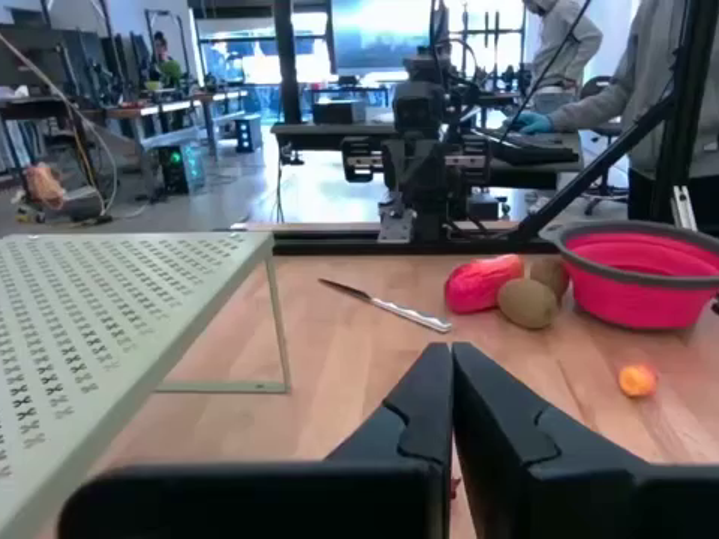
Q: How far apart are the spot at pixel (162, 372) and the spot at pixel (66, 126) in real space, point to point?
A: Approximately 524.2 centimeters.
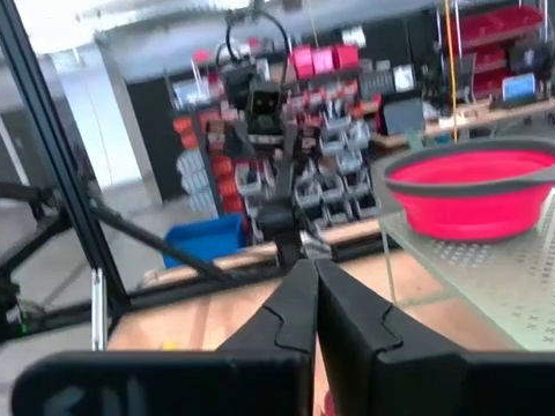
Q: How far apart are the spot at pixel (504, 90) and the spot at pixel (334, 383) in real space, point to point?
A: Approximately 286.4 centimeters.
